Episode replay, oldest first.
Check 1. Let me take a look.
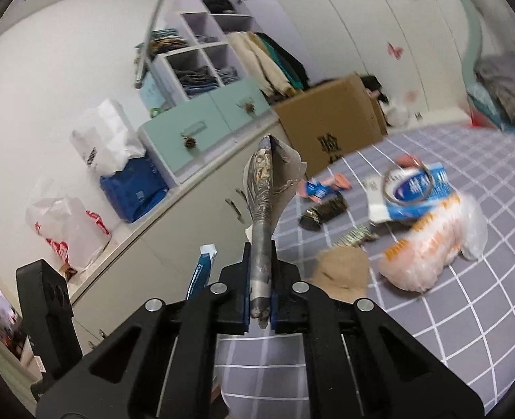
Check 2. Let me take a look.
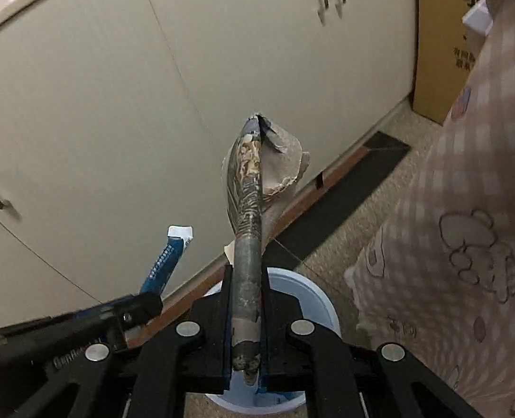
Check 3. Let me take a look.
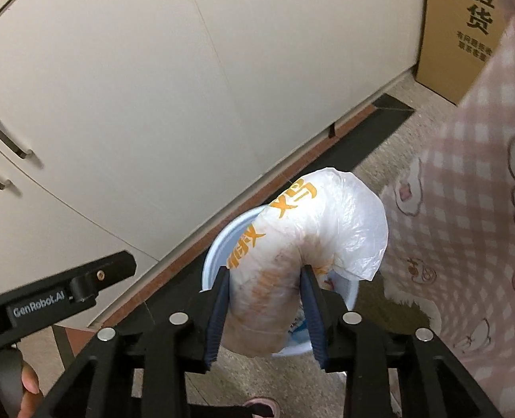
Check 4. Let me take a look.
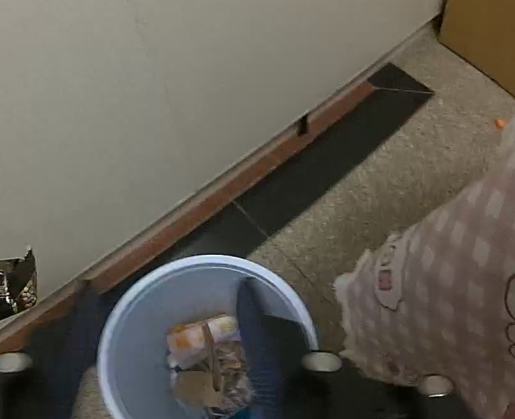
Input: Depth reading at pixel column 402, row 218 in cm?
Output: 76 centimeters.
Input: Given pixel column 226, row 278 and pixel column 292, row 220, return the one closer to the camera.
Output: Pixel column 226, row 278.
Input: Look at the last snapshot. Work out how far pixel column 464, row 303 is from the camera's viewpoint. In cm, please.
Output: 19 centimeters.
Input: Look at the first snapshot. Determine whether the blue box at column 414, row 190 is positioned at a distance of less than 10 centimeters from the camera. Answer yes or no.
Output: No.
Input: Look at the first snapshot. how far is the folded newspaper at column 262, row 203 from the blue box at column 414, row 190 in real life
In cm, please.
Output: 22 centimeters.
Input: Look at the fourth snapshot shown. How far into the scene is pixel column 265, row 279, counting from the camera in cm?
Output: 45 centimeters.
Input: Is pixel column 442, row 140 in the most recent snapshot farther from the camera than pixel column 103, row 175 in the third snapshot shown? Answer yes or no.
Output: Yes.
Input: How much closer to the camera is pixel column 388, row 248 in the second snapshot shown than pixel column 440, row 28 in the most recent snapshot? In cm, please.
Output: 73 centimeters.
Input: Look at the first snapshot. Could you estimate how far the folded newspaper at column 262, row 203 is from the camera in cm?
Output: 11 centimeters.
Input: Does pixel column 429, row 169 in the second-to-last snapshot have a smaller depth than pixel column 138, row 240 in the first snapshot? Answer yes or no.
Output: Yes.
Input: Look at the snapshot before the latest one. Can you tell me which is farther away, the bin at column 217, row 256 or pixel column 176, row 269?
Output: Pixel column 176, row 269.
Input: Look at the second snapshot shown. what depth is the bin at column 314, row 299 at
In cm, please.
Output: 46 centimeters.
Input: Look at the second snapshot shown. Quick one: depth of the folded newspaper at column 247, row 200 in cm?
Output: 12 centimeters.
